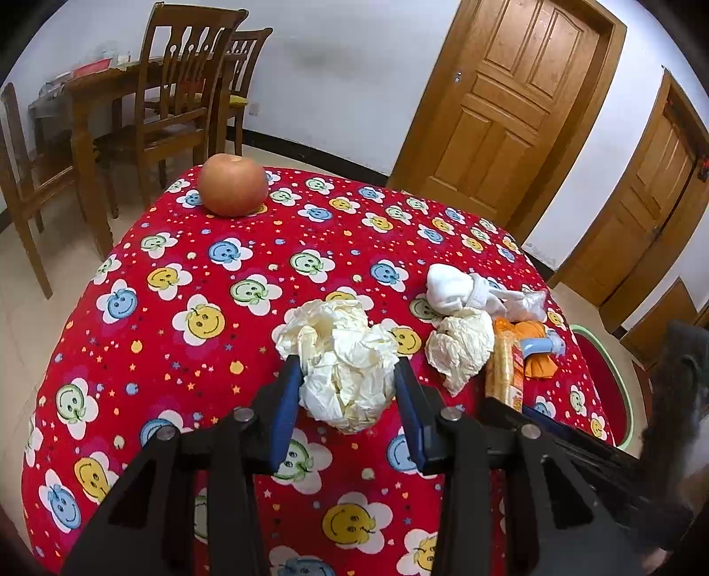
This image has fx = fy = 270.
Question: Let me know the depth of pixel 498,465.
Answer: 2.4 in

Question: Please report the distance between the lens and pixel 354,235.
Answer: 11.2 in

Question: Less than 20 in between the lens and pixel 312,111?
Answer: no

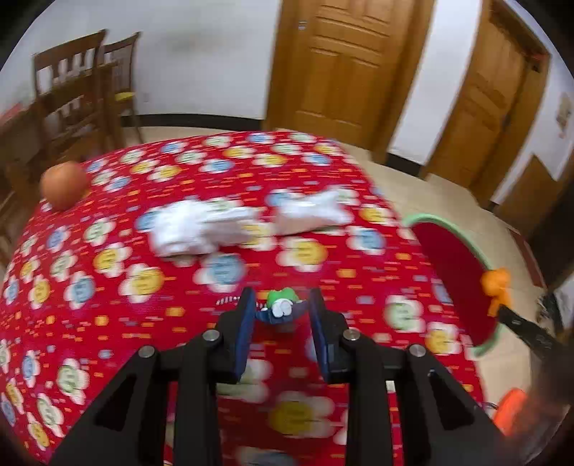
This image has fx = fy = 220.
Question: Let me know the depth of pixel 149,349.
Answer: 2.5 in

Question: Please report the distance between the lens and pixel 204,235.
Answer: 6.1 in

Question: Less than 10 in between the lens and pixel 440,298?
Answer: yes

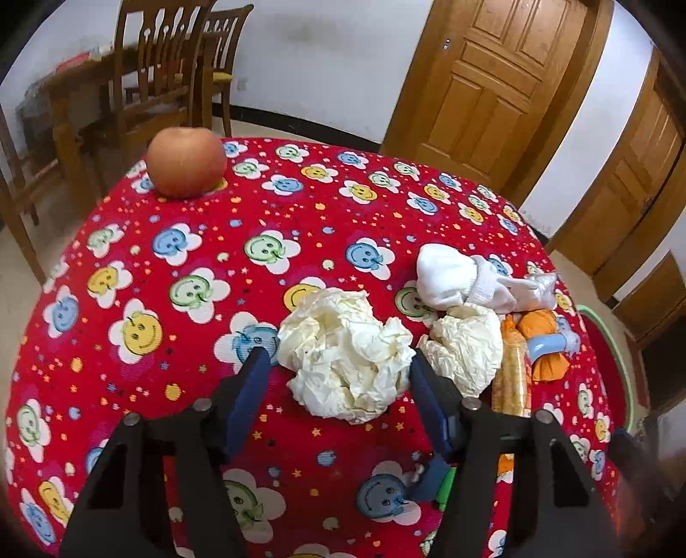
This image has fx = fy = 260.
Question: Let me know the depth of pixel 417,365.
Answer: 3.9 in

Question: Please report the distance between the lens and pixel 263,459.
Answer: 4.0 in

Question: Less than 3.4 in between the lens and pixel 215,221?
Answer: no

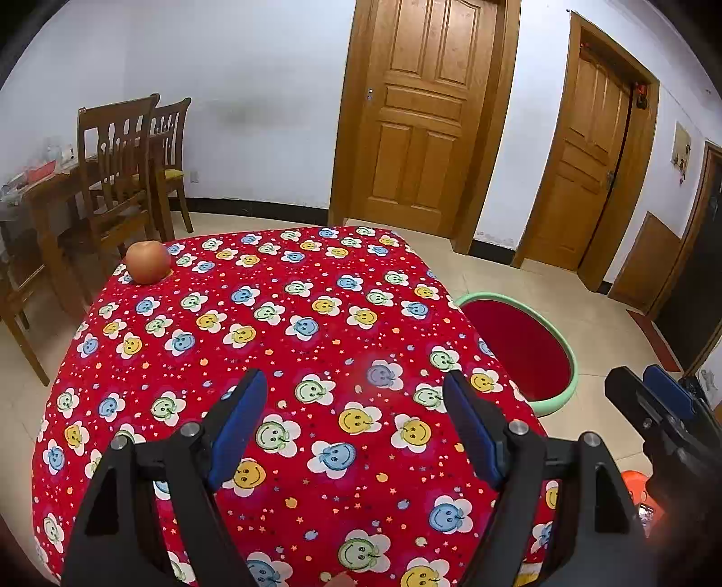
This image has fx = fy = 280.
Question: Let me know the depth of pixel 423,105.
Answer: 56.7 in

Question: Please report the distance between the lens and pixel 386,180.
Answer: 70.8 in

Question: Less than 130 in between the lens and pixel 562,261?
Answer: yes

